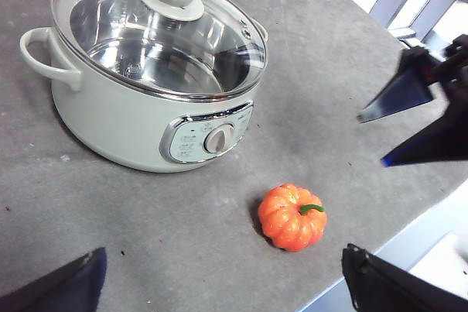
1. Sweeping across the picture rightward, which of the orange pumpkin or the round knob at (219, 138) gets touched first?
the round knob
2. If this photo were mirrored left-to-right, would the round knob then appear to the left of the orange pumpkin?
no
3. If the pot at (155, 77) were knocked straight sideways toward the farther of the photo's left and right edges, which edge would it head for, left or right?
right
